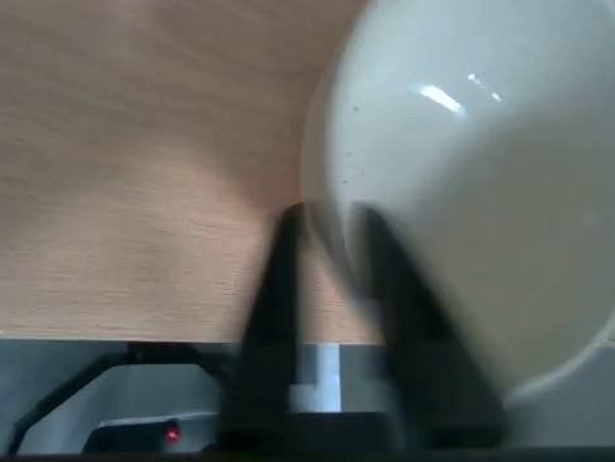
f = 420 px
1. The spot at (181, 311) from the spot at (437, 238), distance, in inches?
It's about 4.0 inches.
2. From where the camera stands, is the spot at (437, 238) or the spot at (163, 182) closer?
The spot at (163, 182) is closer.
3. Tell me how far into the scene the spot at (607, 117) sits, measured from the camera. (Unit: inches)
I'd estimate 5.8 inches.
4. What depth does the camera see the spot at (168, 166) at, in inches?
That's 5.2 inches.
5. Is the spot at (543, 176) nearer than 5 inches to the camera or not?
Nope
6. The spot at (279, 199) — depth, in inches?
I'd say 6.0 inches.
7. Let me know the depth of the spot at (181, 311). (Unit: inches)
About 5.3 inches.
